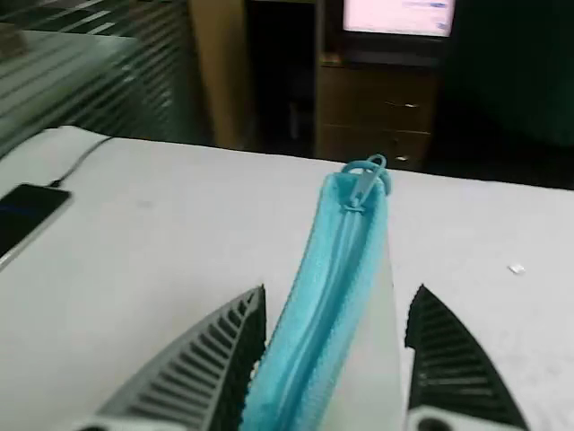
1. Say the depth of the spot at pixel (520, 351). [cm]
32.1 centimetres
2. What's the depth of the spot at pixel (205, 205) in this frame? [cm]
49.2 centimetres
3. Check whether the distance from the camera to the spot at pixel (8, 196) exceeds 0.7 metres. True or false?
false
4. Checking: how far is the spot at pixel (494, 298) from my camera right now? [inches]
14.2 inches
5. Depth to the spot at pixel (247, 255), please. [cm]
42.3 centimetres
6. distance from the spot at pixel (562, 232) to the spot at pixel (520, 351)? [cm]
16.3 centimetres
